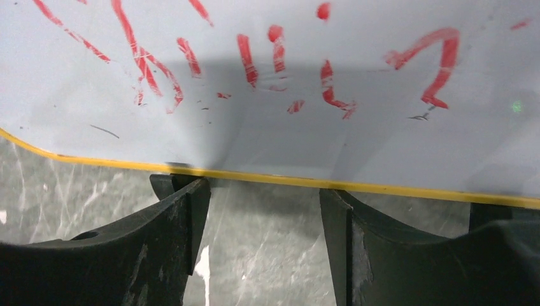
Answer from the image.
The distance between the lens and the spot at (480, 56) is 0.07 meters.
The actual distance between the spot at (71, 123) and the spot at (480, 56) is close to 0.16 meters.
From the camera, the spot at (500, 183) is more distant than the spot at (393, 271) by 0.05 meters.
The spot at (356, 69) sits 0.08 meters from the camera.
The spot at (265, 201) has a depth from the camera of 0.16 meters.
